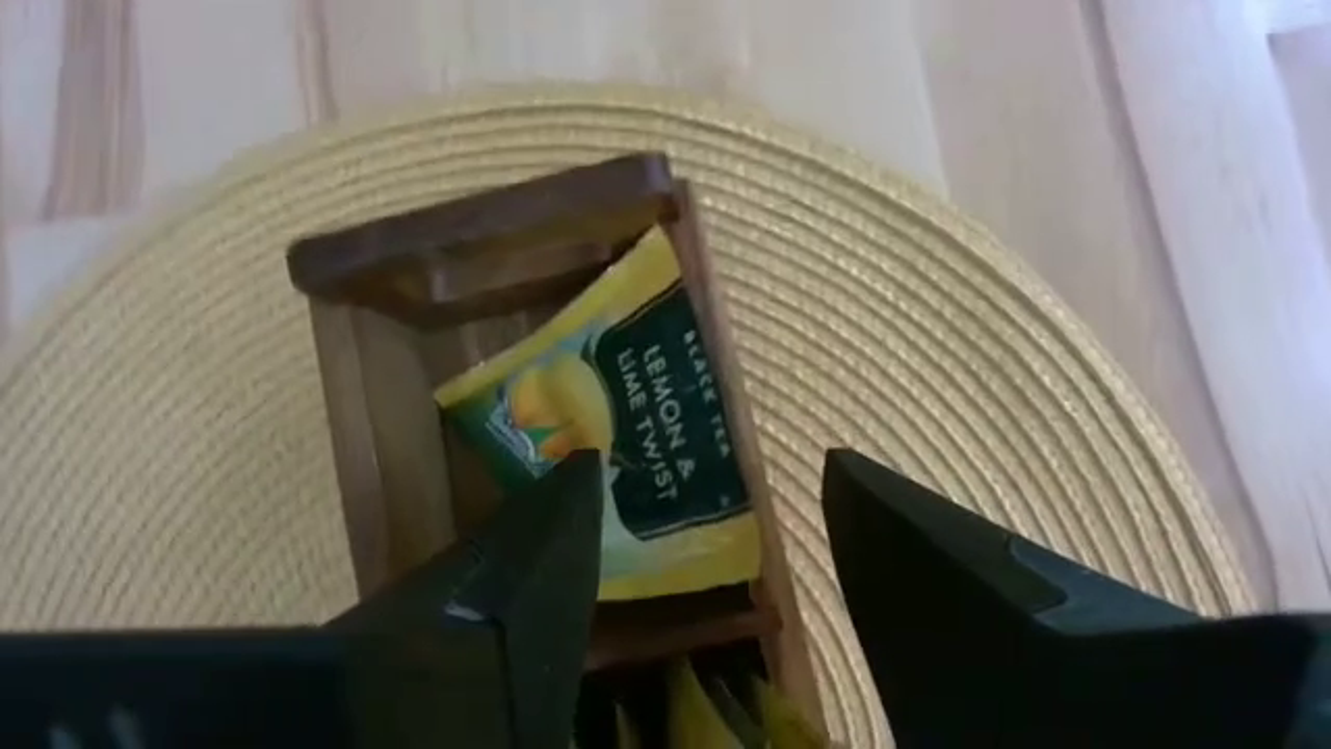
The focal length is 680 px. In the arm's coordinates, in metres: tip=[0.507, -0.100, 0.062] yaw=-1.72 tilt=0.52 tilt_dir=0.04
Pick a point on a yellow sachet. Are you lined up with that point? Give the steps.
Yellow sachet: pixel (627, 419)
Going straight down, the gripper lands at: (729, 484)
Offset right in the picture ~ -0.020 m
Offset up in the picture ~ 0.012 m
Picture right, in the arm's axes = (cos(yaw), sin(yaw)) = (cos(-1.72), sin(-1.72)) = (-0.149, -0.989)
Picture up, in the arm's axes = (-sin(yaw), cos(yaw)) = (0.989, -0.149)
Move = offset right * picture right + offset up * picture up = -0.020 * (-0.149, -0.989) + 0.012 * (0.989, -0.149) = (0.015, 0.018) m
New position = tip + move = (0.507, -0.100) + (0.015, 0.018) = (0.522, -0.082) m
Distance to move = sqrt(0.015**2 + 0.018**2) = 0.023 m
Lined up (within 0.02 m)? 0.023 >= 0.02, so no
